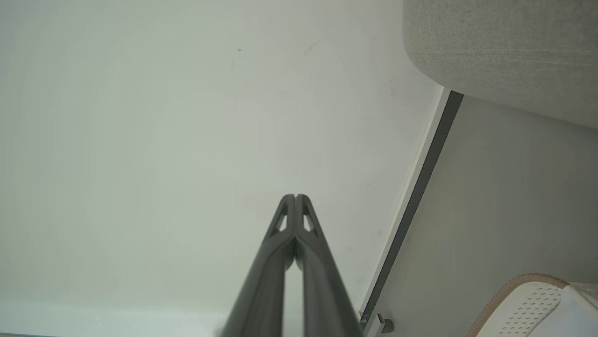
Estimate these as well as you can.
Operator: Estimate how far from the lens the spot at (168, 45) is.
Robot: roughly 51.7 centimeters
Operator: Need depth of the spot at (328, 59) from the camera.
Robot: roughly 55.0 centimeters
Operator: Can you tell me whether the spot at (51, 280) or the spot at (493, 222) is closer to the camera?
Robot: the spot at (493, 222)
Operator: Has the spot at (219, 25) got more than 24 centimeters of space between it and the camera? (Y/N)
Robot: Y
